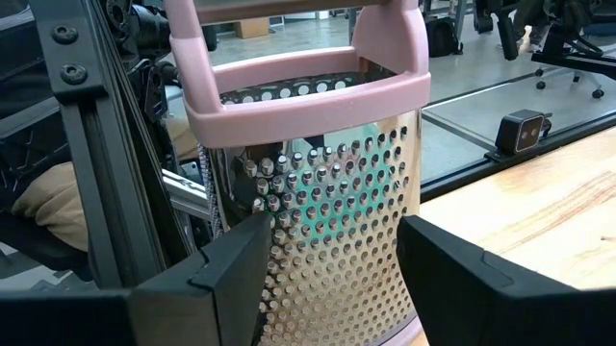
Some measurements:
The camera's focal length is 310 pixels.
- hand lateral shift for the pink-handled grater: 1.1 centimeters to the left
- fingers to the pink-handled grater forward along the gripper's pointing direction: 2.7 centimeters
